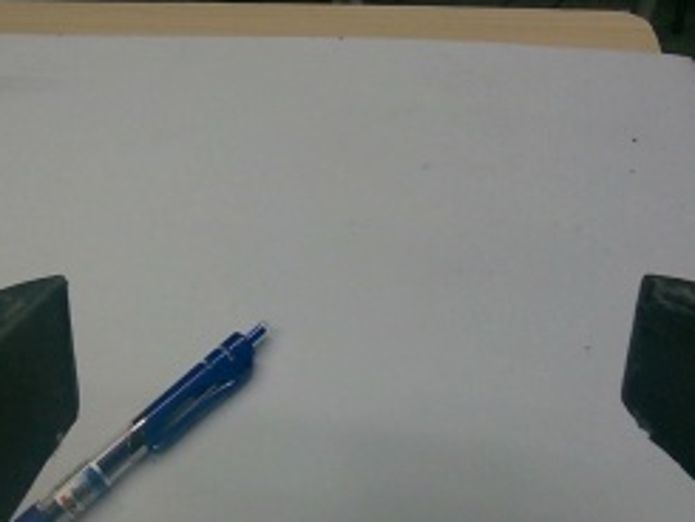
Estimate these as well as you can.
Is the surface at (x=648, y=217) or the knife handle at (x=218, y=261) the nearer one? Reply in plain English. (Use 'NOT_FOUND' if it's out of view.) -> NOT_FOUND
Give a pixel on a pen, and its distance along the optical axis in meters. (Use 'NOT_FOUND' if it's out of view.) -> (x=160, y=421), 0.200 meters
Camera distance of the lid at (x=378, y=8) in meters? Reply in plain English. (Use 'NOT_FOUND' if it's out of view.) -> NOT_FOUND
